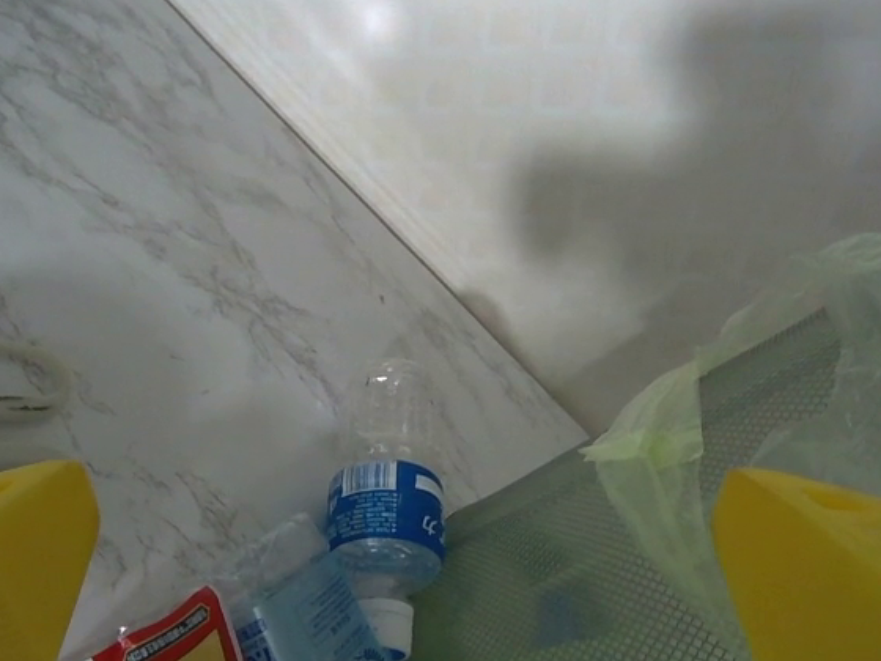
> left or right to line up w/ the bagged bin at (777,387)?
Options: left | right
right
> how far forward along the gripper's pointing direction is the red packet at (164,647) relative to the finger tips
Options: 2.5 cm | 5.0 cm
5.0 cm
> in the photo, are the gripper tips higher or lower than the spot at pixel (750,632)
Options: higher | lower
higher
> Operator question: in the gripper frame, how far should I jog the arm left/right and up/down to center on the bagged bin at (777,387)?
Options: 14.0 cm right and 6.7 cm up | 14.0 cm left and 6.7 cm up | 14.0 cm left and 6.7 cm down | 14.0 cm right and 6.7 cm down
14.0 cm right and 6.7 cm down
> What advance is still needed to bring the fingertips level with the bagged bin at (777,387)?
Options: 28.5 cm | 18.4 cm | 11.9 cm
11.9 cm
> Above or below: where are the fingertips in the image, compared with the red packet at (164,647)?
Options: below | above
above
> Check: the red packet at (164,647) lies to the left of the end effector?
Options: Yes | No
Yes
